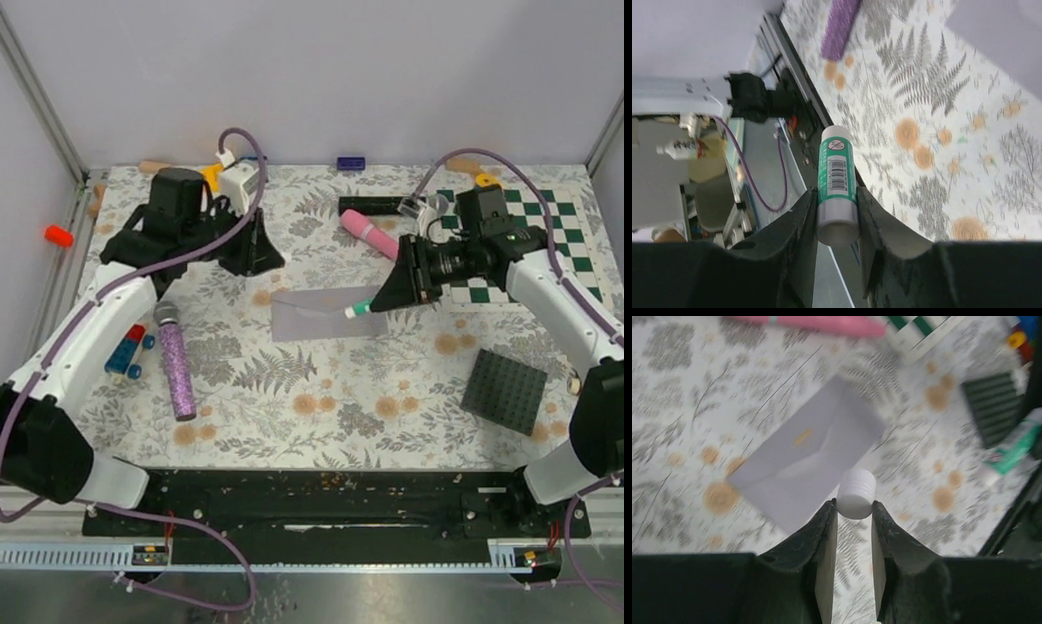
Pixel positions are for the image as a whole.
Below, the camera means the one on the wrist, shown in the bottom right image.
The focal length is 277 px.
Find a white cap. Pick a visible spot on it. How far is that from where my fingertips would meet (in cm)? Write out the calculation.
Where the fingertips would meet: at (854, 507), depth ≈ 14.9 cm
White cap: at (855, 494), depth ≈ 13.7 cm
Ahead = object depth − fingertip depth = 13.7 − 14.9 = -1.2 cm
Right of the fingertips ≈ 0.1 cm
Down from the fingertips ≈ -0.8 cm
Straight-line distance = √(ahead² + right² + down²) = √((-1.2)² + 0.1² + (-0.8)²) = 1.4 cm
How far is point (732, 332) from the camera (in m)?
0.369
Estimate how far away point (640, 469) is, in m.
0.313
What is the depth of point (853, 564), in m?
0.383
